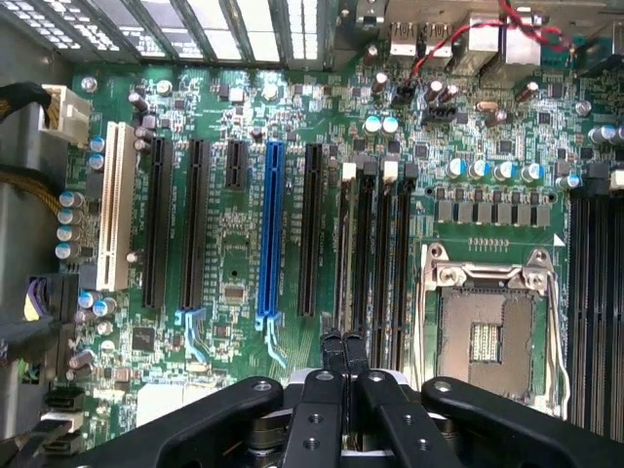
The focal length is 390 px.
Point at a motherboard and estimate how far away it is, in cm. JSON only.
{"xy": [260, 210], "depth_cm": 20.8}
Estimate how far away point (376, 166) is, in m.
0.190
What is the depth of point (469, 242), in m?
0.206
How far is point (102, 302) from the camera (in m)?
0.199
